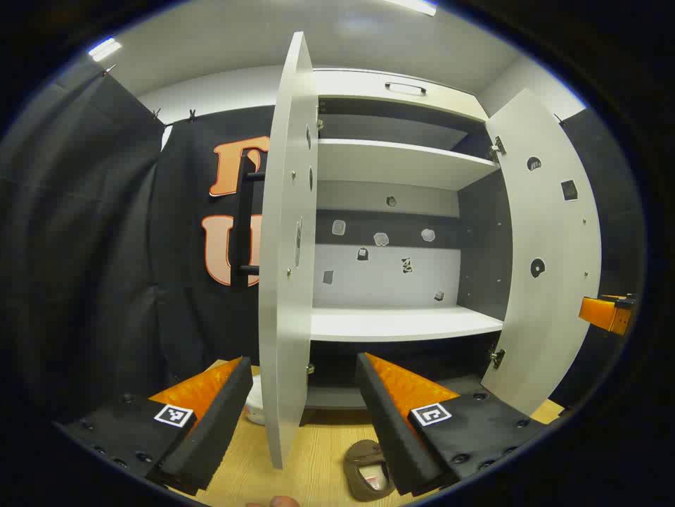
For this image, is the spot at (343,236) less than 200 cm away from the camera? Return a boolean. True
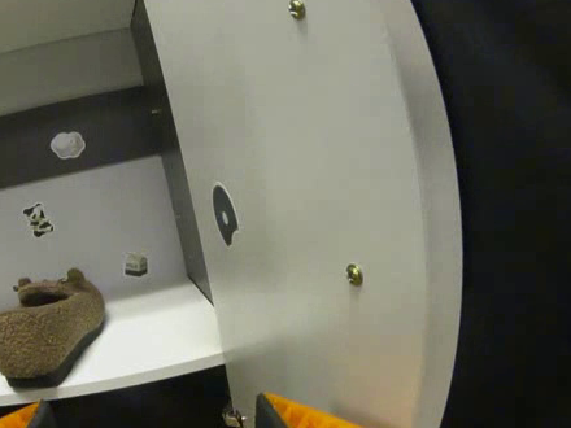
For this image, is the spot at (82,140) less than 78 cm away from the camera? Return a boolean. True
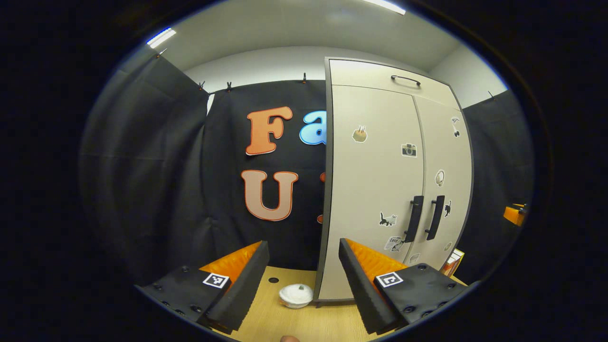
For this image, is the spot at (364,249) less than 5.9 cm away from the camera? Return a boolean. False
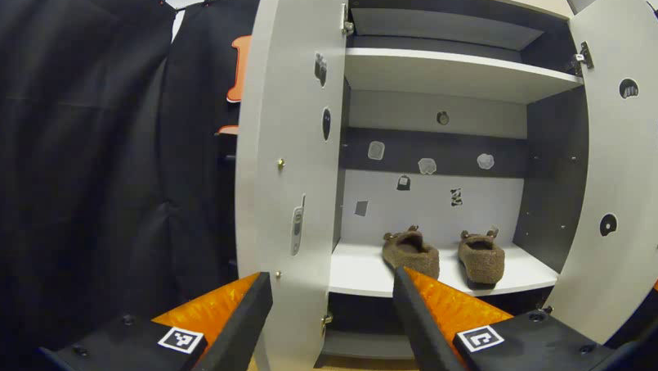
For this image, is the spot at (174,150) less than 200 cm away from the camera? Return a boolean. True
